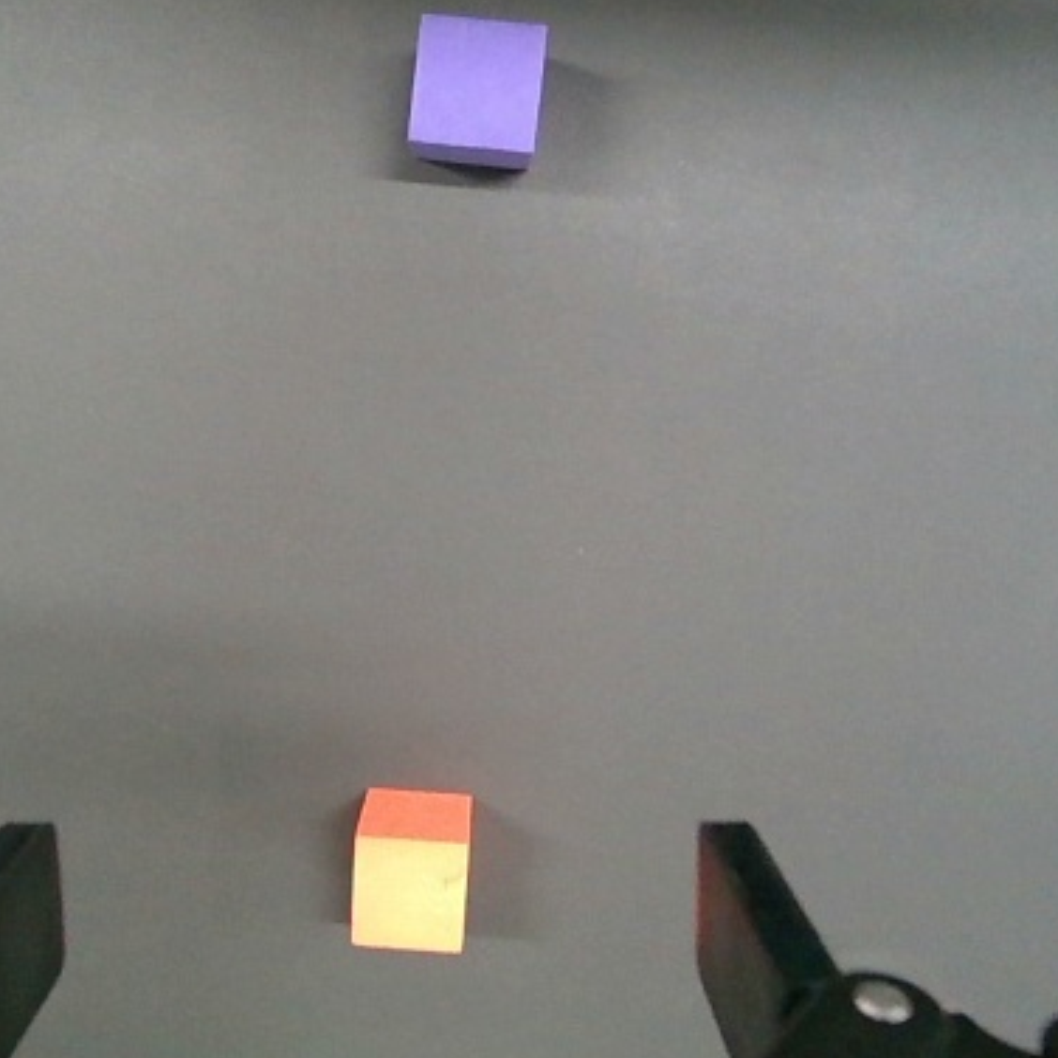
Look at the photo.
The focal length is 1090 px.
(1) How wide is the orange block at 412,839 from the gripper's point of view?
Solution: Approximately 2.3 inches.
